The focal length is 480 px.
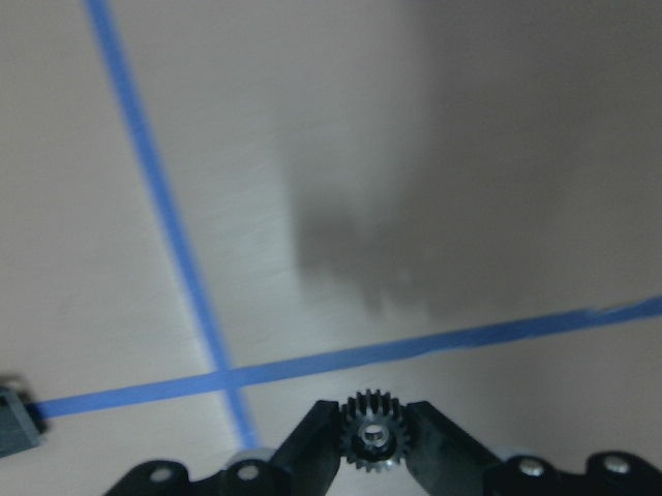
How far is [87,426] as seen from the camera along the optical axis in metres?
0.24

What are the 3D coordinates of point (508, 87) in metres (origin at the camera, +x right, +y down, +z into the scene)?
(0.068, -0.063, 0.189)

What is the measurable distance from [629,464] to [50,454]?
0.26 m

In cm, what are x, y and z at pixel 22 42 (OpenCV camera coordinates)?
(-12.8, -8.3, 19.4)

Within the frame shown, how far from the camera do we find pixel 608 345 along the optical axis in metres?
0.21

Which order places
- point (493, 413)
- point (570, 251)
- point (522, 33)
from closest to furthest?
point (522, 33), point (570, 251), point (493, 413)

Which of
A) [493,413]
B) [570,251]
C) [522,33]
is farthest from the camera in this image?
[493,413]

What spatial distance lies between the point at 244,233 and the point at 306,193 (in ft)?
0.11

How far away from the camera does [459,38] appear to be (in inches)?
7.31

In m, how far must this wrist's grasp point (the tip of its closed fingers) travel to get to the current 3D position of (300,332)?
0.07

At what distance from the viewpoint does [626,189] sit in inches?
7.75

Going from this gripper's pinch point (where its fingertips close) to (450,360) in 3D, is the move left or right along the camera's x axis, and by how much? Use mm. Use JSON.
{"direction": "right", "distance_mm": 41}

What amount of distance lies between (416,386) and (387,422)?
0.09 m

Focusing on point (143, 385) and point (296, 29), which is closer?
point (296, 29)

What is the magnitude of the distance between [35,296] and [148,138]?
0.308ft

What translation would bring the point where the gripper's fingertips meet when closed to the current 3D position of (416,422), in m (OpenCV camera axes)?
(0.010, -0.010, -0.029)

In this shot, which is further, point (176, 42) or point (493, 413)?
point (493, 413)

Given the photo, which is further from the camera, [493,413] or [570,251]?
[493,413]

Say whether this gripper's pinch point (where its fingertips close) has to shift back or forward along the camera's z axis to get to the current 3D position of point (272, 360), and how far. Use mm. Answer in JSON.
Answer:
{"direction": "forward", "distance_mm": 64}

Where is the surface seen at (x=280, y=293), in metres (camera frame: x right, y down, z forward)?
(-0.025, 0.021, 0.216)

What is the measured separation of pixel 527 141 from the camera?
0.637 ft

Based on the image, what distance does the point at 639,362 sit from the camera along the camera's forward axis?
0.707ft

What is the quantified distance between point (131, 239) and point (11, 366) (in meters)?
0.09

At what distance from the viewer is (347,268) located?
212 mm

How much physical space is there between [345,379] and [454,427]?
105 mm

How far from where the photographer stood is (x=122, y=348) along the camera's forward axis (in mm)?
227

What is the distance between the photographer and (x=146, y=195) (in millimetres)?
208
